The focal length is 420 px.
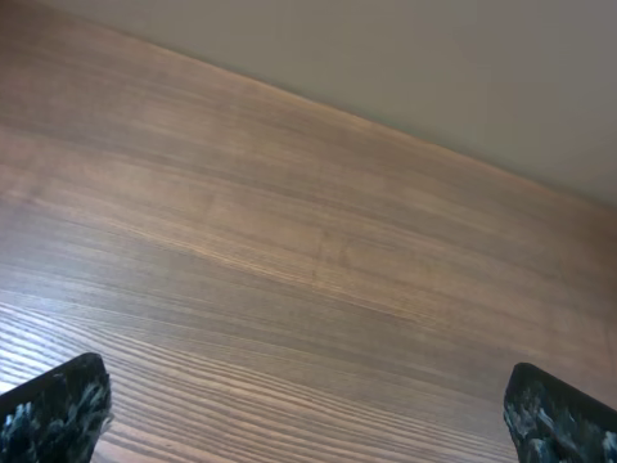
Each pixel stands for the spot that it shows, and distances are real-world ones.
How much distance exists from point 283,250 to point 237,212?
84 mm

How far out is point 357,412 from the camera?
477 millimetres

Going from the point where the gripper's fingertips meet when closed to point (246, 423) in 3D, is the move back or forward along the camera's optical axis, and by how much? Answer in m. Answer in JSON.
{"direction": "forward", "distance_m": 0.342}

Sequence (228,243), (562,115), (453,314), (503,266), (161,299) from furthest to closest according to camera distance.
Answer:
(562,115) > (503,266) > (453,314) > (228,243) > (161,299)

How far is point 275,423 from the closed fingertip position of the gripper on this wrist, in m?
0.392

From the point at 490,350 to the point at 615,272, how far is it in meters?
0.357

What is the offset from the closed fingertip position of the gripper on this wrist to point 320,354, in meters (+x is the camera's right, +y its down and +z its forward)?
(0.015, 0.114, 0.407)

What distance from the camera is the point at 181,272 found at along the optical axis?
20.09 inches

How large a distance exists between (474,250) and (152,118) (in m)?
0.546

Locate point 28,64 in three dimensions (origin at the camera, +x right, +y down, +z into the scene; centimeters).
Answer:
(-42.0, -25.0, 62.6)

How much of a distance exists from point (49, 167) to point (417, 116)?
0.599 meters

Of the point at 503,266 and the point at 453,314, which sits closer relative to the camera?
the point at 453,314

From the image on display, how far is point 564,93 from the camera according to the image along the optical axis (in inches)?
27.00

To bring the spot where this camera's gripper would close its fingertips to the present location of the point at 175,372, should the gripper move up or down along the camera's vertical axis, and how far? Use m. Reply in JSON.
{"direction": "down", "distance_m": 0.117}

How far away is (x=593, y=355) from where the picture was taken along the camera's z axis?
2.031 feet

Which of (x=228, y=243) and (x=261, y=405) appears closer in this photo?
(x=261, y=405)

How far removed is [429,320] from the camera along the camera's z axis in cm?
57.1

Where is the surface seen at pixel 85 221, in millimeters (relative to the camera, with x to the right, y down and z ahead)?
(-273, -12, 511)

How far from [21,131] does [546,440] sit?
0.666m

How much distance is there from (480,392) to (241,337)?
1.034ft

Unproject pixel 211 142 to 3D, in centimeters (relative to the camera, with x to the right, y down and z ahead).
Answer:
(-14.8, -13.7, 64.0)

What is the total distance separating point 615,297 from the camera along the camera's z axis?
0.701 m

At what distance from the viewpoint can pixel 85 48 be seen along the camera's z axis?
67.8 centimetres

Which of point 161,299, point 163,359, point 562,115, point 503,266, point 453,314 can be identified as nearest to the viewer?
point 163,359

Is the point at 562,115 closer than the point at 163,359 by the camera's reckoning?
No

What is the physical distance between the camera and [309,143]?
0.699 metres

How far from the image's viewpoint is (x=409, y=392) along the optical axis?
0.505 metres
